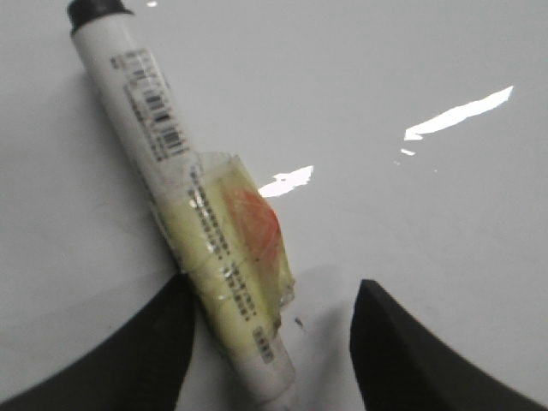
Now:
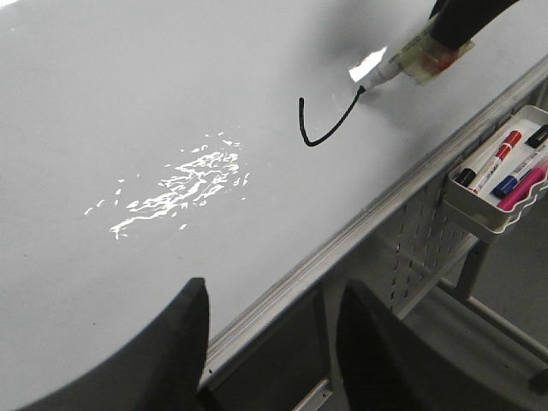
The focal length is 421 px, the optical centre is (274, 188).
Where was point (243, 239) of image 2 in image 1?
out of view
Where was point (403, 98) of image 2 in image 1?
out of view
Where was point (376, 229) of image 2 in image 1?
out of view
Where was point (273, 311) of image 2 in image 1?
out of view
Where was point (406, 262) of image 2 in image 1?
out of view
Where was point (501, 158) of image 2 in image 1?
out of view
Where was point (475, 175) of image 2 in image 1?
out of view
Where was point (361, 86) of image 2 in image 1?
out of view
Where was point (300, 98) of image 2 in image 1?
out of view
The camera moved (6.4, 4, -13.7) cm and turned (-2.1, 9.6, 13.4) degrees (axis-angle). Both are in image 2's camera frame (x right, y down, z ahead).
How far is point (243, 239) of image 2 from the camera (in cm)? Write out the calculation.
Same point in image 1: out of view, so can't triangulate
Depth: about 28.7 cm
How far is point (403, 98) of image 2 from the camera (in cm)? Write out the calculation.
Same point in image 1: out of view, so can't triangulate
Depth: about 33.4 cm
